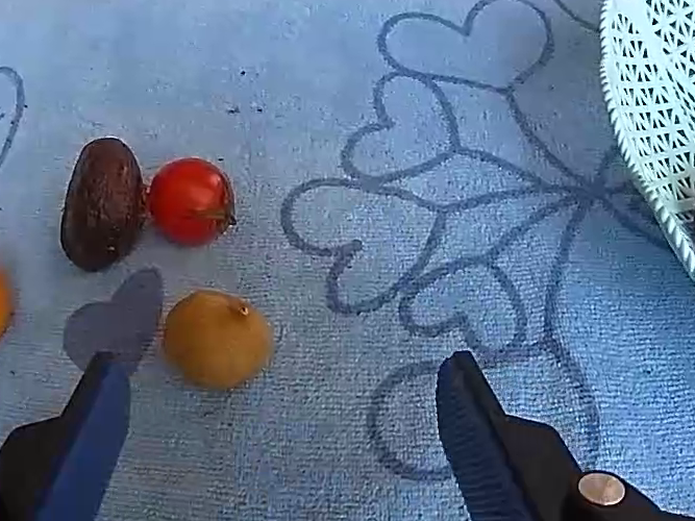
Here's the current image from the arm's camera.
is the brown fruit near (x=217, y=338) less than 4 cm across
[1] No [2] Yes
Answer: 2
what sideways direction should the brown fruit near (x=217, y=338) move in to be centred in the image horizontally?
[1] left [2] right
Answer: 2
